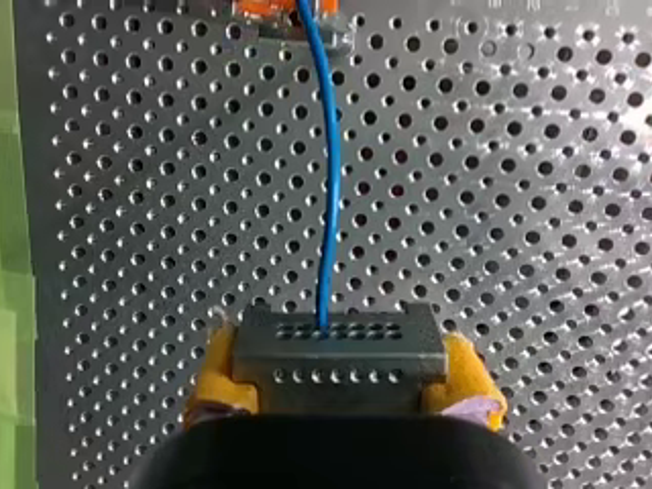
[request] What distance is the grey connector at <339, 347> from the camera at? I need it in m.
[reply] It's 0.129 metres away.
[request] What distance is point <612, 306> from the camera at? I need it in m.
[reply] It's 0.359 metres away.
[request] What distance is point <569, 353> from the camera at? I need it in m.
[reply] It's 0.371 metres away.
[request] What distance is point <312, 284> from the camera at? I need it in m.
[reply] It's 0.381 metres away.
